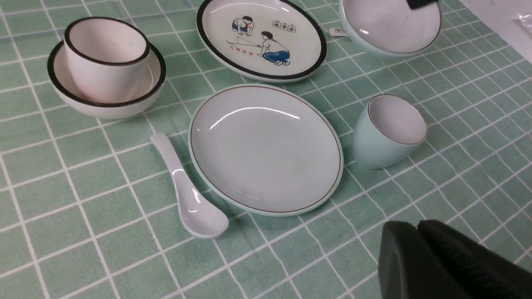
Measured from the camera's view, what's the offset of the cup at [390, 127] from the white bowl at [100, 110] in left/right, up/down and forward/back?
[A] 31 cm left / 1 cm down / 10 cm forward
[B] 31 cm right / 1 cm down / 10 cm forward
B
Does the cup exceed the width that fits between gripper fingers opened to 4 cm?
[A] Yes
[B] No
A
